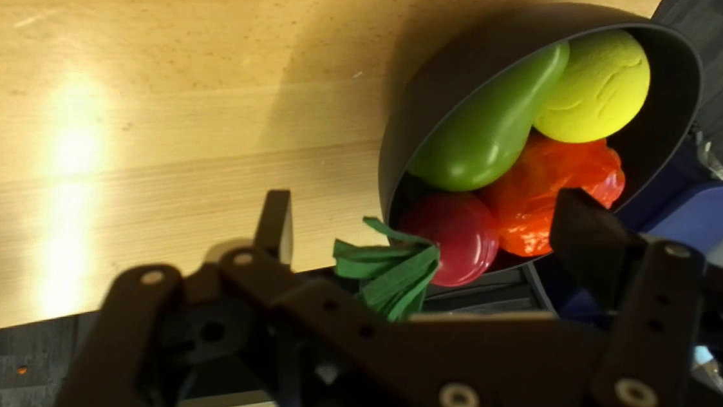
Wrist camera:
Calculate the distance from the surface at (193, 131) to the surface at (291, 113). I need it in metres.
0.05 meters
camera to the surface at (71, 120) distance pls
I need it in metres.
0.21 meters
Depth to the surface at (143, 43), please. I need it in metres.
0.20 meters
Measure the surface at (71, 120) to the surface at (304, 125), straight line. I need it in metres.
0.11 meters
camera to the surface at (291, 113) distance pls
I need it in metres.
0.25 meters
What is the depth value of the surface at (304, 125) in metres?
0.26 meters
